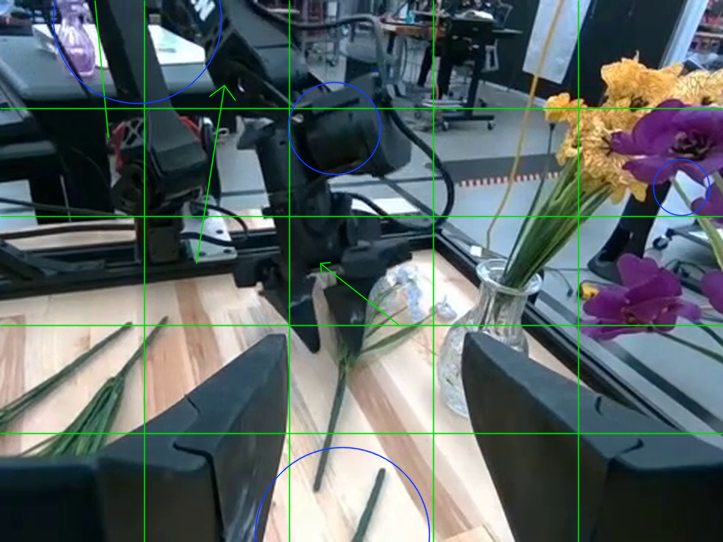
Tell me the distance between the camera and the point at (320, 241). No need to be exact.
About 42 cm
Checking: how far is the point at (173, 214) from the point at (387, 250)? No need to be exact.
About 27 cm
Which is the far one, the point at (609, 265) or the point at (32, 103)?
The point at (609, 265)
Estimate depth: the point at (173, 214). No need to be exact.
About 54 cm
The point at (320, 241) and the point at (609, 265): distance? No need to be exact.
About 252 cm
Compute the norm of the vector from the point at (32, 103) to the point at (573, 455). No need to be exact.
About 85 cm
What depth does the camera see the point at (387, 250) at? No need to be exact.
About 40 cm
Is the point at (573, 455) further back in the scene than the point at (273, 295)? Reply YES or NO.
NO
